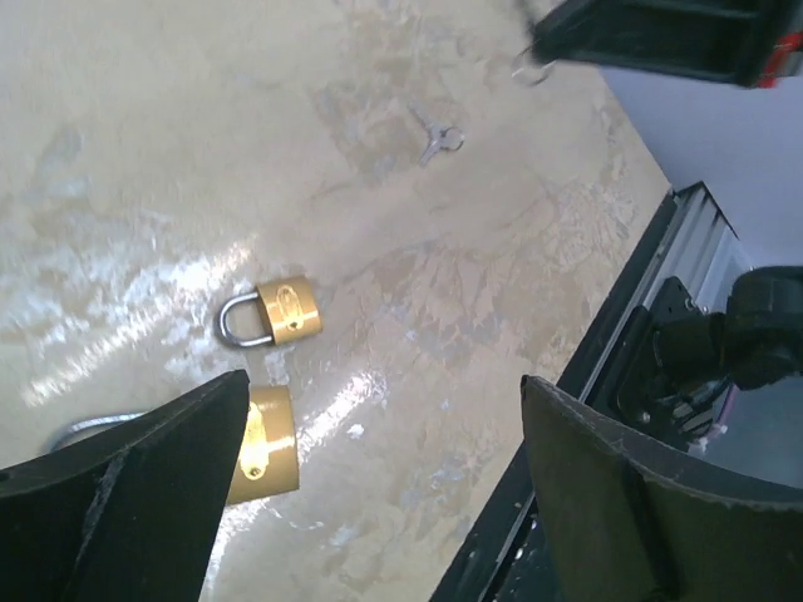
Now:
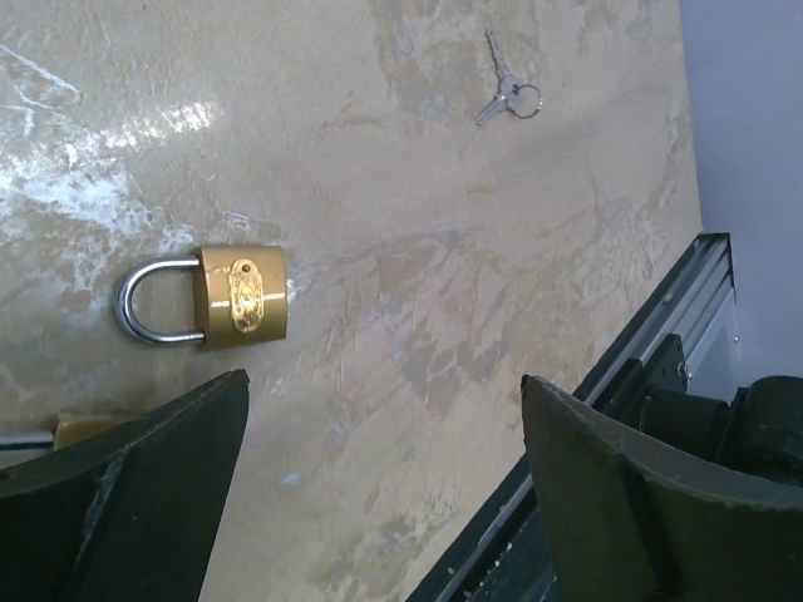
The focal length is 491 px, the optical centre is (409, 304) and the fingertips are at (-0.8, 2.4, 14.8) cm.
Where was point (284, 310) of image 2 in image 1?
[317, 314]
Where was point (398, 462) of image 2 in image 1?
[435, 411]
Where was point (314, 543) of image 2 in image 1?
[385, 474]
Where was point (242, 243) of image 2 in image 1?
[280, 279]
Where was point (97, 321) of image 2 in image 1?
[210, 341]
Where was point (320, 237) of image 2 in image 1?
[330, 266]
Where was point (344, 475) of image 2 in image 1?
[394, 424]
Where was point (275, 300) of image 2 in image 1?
[309, 309]
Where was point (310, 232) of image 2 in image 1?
[322, 264]
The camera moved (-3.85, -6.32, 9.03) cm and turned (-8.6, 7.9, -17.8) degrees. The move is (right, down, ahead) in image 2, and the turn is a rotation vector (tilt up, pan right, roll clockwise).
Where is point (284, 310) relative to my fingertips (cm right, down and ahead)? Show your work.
Match in image 1: (317, 314)
Lens distortion: small
With the camera's turn undone = (317, 314) rotated by (8.6, -7.9, 17.8) degrees = (257, 199)
Shift in y = 199 - 310 = -111 px
Pixels from centre = 199 - 304 = -105 px
Depth = (focal length · move down - pixels from centre · move ahead) / shift = (491 · (-6.32) - (-105) · 9.03) / (-111) = (-3103.12 - (-948.15)) / (-111) = -2154.97 / (-111) = 19.4 cm
Right of the camera = (x - centre x) · depth / focal length = (284 - 409) · 19.4 / 491 = -4.9 cm
Down from the camera = (y - centre y) · depth / focal length = (310 - 304) · 19.4 / 491 = 0.2 cm
From the fingertips = (right, down, depth) - fingertips = (-4.9, 0.2, 19.4) - (-0.8, 2.4, 14.8) = (-4.1, -2.2, 4.6) cm
Between the fingers? no
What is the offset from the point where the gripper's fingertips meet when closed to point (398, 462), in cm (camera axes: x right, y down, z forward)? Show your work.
Match in image 1: (435, 411)
Lens distortion: small
With the camera's turn undone = (435, 411) rotated by (8.6, -7.9, 17.8) degrees = (346, 330)
Shift in y = 330 - 462 = -132 px
Pixels from centre = 330 - 304 = 26 px
Depth = (focal length · move down - pixels from centre · move ahead) / shift = (491 · (-6.32) - 26 · 9.03) / (-132) = (-3103.12 - 234.78) / (-132) = -3337.9 / (-132) = 25.3 cm
Right of the camera = (x - centre x) · depth / focal length = (398 - 409) · 25.3 / 491 = -0.6 cm
Down from the camera = (y - centre y) · depth / focal length = (462 - 304) · 25.3 / 491 = 8.1 cm
From the fingertips = (right, down, depth) - fingertips = (-0.6, 8.1, 25.3) - (-0.8, 2.4, 14.8) = (0.2, 5.7, 10.5) cm
Between the fingers? no
